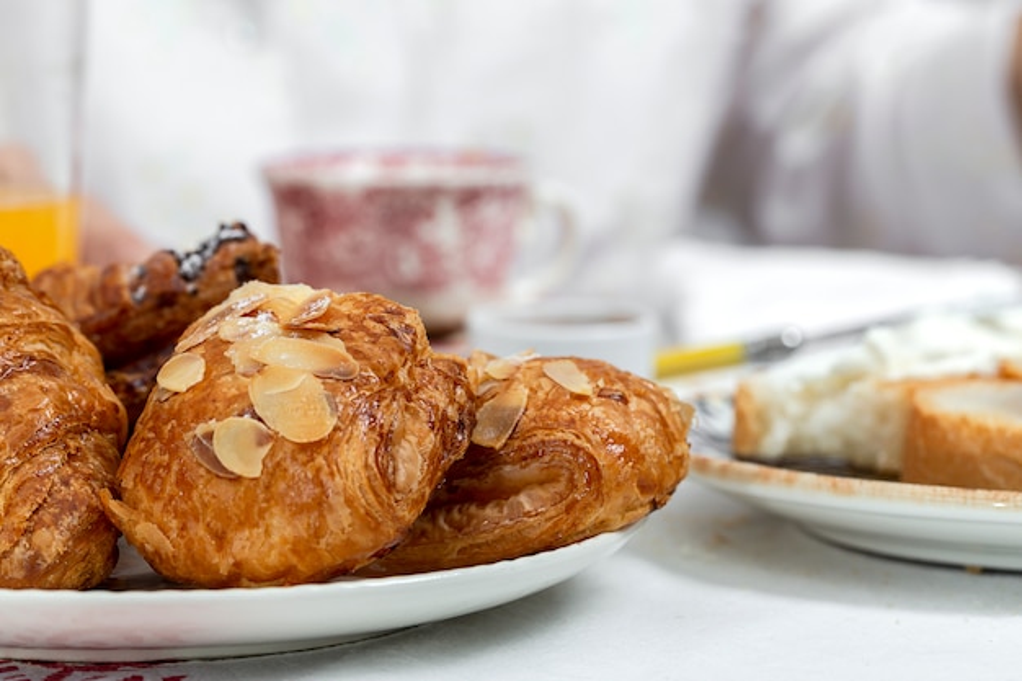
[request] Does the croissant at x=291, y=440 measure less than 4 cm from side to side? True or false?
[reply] false
